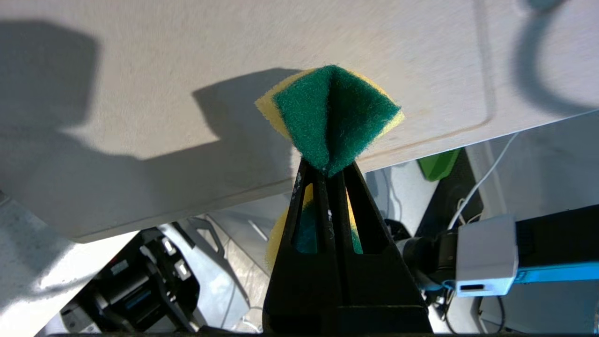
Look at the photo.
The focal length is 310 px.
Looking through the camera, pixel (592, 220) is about 0.320 meters away.
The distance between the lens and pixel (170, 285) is 1.052 meters.
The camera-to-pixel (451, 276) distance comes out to 0.428 meters.
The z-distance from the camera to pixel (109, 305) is 0.840 meters.
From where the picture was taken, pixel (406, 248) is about 0.506 meters away.
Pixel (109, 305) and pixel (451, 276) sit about 0.878 meters from each other.
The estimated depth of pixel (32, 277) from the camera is 0.280 meters.
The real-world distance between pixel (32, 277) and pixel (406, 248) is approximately 0.484 meters.
